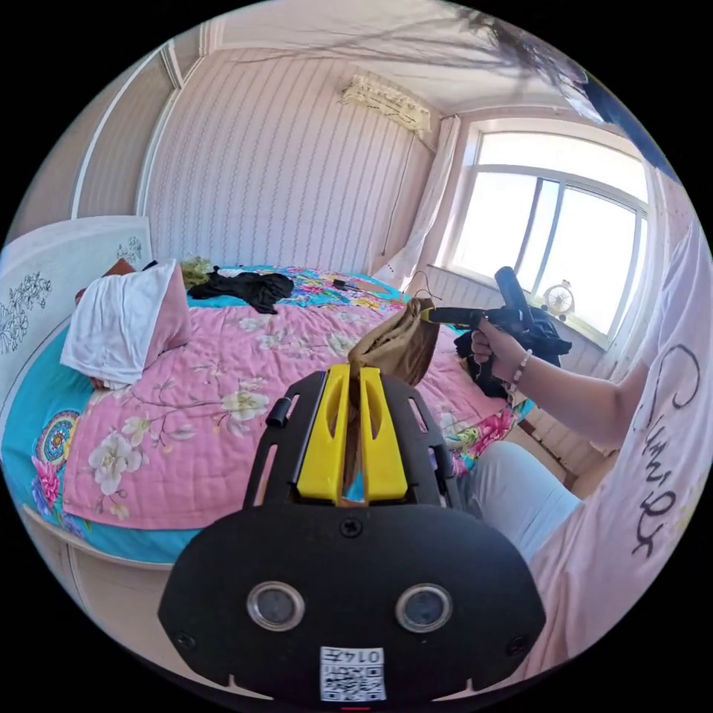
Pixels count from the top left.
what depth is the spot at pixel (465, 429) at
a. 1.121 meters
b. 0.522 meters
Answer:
b.
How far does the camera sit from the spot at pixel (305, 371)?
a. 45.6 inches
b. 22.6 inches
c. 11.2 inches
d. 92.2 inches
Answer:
b.
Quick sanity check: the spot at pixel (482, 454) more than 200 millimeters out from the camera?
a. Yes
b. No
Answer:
a.
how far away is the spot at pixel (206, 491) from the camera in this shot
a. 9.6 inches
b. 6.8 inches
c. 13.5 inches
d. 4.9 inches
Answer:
a.
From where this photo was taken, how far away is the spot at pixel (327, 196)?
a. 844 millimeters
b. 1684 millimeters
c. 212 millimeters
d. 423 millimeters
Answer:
b.
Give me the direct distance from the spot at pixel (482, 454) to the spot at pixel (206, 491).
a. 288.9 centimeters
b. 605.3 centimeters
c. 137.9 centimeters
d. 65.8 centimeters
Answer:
d.
